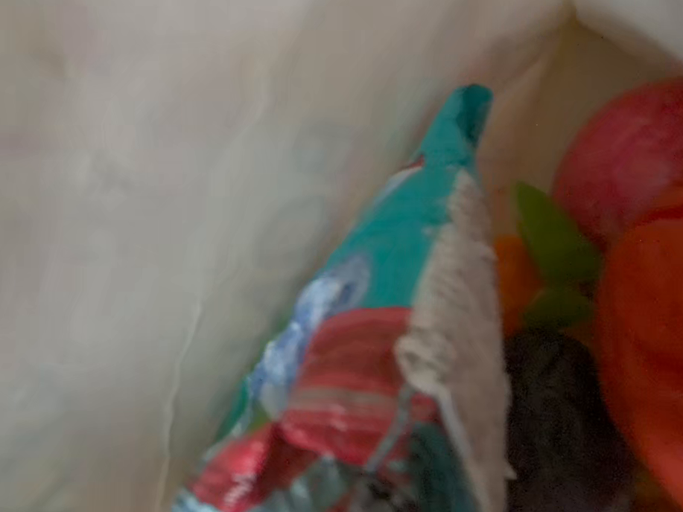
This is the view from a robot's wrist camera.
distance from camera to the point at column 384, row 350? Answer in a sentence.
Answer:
From the look of it, the point at column 384, row 350 is 7.0 centimetres from the camera.
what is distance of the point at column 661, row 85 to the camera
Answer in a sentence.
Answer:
The distance from the camera to the point at column 661, row 85 is 12.2 centimetres.
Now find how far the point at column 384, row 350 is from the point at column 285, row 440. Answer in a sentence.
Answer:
A string stretched from the point at column 285, row 440 to the point at column 384, row 350 would measure 1.7 centimetres.
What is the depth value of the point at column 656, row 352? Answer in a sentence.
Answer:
Relative to the camera, the point at column 656, row 352 sits at a depth of 10.1 centimetres.
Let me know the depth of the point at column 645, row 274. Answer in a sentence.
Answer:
The point at column 645, row 274 has a depth from the camera of 10.5 centimetres.
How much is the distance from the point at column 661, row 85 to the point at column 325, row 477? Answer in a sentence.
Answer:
Measured in 3D, the distance from the point at column 661, row 85 to the point at column 325, row 477 is 11.1 centimetres.
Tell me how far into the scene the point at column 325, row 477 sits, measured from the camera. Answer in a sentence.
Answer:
The point at column 325, row 477 is at a depth of 6.5 centimetres.
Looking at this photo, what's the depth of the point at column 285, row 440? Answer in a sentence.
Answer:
The camera sees the point at column 285, row 440 at a depth of 6.5 centimetres.
